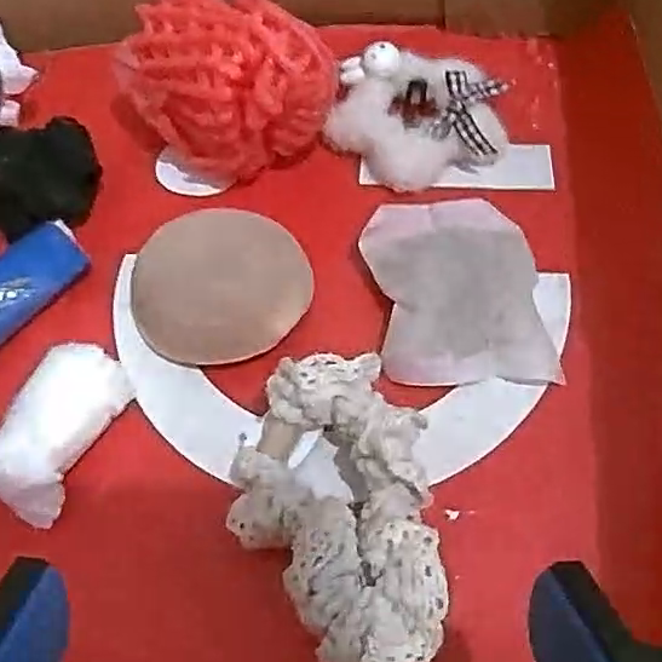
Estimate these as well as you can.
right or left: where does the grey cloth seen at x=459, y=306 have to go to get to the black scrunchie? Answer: left
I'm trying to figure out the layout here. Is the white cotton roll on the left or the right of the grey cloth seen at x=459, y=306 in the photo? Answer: left
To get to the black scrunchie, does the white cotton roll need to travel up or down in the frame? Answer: up
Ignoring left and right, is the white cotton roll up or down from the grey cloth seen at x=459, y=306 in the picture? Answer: down
